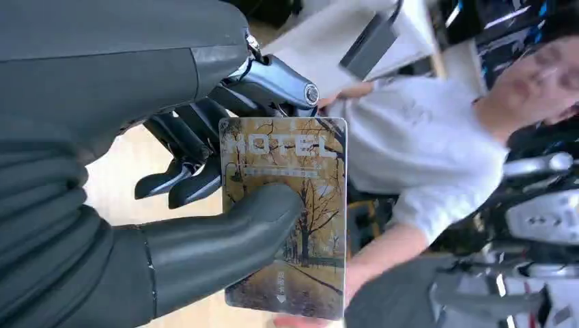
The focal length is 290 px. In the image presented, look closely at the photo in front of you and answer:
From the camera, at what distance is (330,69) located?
1.303ft

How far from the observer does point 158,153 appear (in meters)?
0.322

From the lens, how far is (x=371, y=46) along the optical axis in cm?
28.4

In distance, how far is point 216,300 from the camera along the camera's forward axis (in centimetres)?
34.2

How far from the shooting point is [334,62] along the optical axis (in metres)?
0.383
